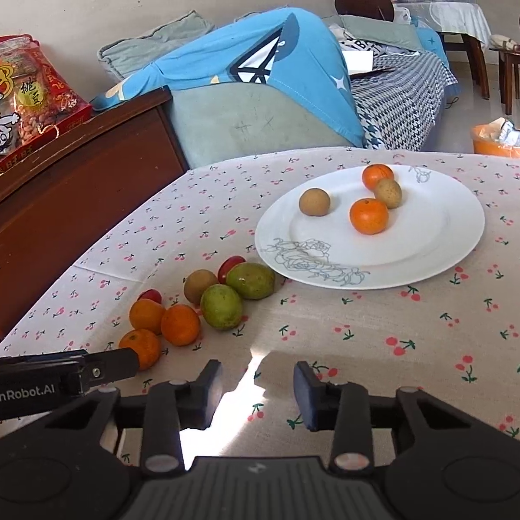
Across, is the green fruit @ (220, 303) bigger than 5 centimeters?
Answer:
No
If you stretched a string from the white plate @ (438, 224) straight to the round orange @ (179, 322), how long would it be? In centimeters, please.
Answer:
That's roughly 21.7 centimeters.
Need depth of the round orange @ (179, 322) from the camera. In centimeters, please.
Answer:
That's 22.2 centimeters.
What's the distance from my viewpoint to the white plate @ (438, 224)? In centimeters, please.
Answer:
Somewhere near 23.1 centimeters.
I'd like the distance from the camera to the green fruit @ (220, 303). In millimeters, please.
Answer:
Maybe 218 millimeters.
